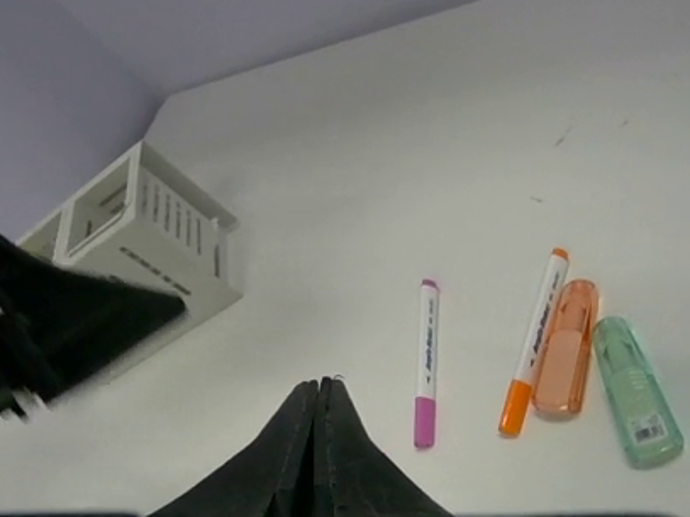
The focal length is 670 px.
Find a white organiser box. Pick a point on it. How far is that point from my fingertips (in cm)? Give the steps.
Where the fingertips would meet: pixel (320, 395), depth: about 14.9 cm
White organiser box: pixel (143, 226), depth: about 53.4 cm
Ahead = object depth - fingertip depth = 53.4 - 14.9 = 38.5 cm
Right of the fingertips: about -15.5 cm
Down from the fingertips: about -8.5 cm
Total distance = sqrt(ahead^2 + right^2 + down^2) = sqrt(38.5^2 + (-15.5)^2 + (-8.5)^2) = 42.4 cm
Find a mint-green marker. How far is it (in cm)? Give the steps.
Location: (651, 438)
Edge pixels: (609, 401), (657, 382)
Size in pixels = sqrt((657 - 609)^2 + (401 - 382)^2) = 52 px
True size: about 2.5 cm
Depth = focal length * true size / size in pixels = 670 * 2.5 / 52 = 32.2 cm
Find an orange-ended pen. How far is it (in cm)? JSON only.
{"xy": [519, 392], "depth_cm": 38.3}
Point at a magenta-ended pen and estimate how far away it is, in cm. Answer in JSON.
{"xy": [429, 290], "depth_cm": 47.1}
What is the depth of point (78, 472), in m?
0.621
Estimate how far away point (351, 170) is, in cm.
60.4
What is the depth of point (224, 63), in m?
0.869
